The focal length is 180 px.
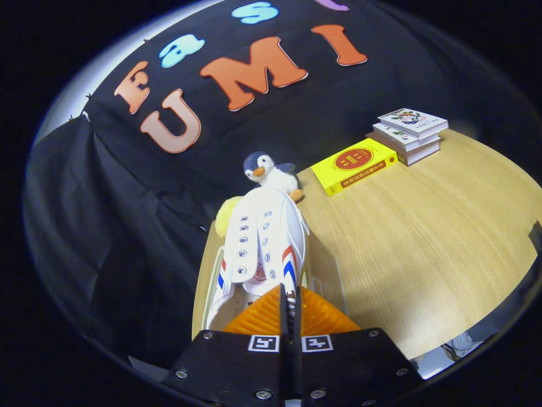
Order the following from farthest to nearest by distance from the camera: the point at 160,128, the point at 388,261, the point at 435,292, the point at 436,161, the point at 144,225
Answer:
the point at 144,225
the point at 160,128
the point at 436,161
the point at 388,261
the point at 435,292

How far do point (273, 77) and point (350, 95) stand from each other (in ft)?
1.078

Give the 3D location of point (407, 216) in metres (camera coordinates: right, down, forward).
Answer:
(0.313, 0.031, 0.341)

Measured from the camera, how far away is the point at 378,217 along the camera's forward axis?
38.9cm

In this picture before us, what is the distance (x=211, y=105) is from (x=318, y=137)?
49.1 centimetres

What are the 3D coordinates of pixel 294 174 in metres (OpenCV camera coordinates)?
(0.083, -0.116, 0.643)

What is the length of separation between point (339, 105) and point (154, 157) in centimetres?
94.0

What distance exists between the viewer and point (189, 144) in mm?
780

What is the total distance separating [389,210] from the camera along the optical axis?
0.386 metres

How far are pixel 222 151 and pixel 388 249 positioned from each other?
30.41 inches

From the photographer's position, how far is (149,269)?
820 millimetres

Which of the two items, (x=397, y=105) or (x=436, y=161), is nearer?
(x=436, y=161)

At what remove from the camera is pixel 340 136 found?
724 millimetres

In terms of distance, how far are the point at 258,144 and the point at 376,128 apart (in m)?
0.505

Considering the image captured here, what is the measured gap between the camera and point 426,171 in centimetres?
39.2

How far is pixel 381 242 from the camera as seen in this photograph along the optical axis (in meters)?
0.335

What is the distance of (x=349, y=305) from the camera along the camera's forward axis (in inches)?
10.42

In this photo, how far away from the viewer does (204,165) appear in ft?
2.798

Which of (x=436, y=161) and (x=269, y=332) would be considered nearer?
(x=269, y=332)

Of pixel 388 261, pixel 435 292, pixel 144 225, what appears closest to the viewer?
pixel 435 292

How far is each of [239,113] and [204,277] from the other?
736mm

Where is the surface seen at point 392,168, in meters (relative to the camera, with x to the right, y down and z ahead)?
(0.379, -0.131, 0.484)

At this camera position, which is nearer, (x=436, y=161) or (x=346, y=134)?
(x=436, y=161)
